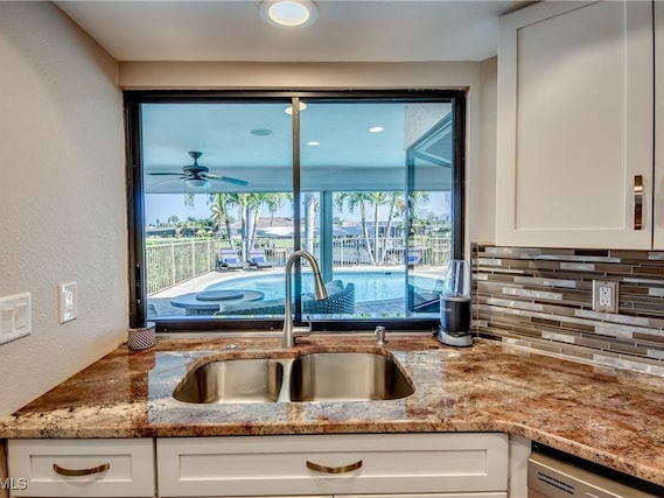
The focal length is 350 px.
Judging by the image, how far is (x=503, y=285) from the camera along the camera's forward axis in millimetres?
1551

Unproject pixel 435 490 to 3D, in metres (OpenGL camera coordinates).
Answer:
(0.28, -0.65, -0.95)

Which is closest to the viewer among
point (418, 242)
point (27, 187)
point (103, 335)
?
point (27, 187)

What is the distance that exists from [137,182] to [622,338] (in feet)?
6.83

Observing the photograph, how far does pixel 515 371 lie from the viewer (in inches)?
49.6

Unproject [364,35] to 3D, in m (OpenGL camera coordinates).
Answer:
(0.12, 0.82, -1.35)

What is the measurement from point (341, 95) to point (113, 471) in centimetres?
162

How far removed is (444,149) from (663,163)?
0.97m

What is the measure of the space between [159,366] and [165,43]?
126 cm

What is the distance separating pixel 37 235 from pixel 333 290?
1.84m

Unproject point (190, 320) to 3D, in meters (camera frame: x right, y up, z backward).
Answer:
(-0.68, -0.34, -1.65)

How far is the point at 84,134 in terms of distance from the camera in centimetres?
127

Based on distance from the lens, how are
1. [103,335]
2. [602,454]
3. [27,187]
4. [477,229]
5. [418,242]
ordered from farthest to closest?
[418,242] > [477,229] > [103,335] > [27,187] > [602,454]

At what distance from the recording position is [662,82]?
0.99m

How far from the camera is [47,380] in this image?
3.45 ft

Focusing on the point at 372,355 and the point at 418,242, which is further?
the point at 418,242

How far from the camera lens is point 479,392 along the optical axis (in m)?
1.09

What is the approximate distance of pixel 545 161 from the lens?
3.83ft

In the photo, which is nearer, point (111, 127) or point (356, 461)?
point (356, 461)

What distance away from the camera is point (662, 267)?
122cm

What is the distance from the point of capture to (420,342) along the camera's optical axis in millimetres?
1577

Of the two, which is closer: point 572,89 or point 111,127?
point 572,89

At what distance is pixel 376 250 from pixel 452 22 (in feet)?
4.89
